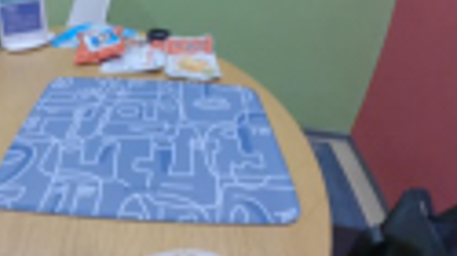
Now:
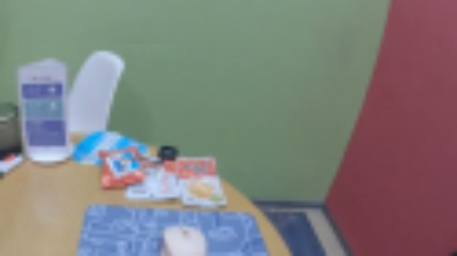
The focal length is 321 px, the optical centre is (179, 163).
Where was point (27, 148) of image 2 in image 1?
[2, 38]
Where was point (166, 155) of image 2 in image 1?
[156, 36]
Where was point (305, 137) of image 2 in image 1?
[328, 58]
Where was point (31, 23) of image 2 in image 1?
out of view
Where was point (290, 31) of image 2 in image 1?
out of view
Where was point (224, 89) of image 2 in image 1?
[239, 2]
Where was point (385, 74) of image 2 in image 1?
out of view
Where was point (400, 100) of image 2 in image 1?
[427, 22]
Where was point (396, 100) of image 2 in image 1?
[424, 22]
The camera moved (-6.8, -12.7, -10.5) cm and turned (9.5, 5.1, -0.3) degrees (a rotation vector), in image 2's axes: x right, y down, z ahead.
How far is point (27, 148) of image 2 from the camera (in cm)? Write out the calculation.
In image 1: (2, 38)
Lens distortion: too large to triangulate
Estimated depth ≈ 62.1 cm
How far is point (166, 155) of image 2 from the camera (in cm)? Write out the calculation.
In image 1: (156, 36)
Lens distortion: too large to triangulate
Estimated depth ≈ 70.2 cm
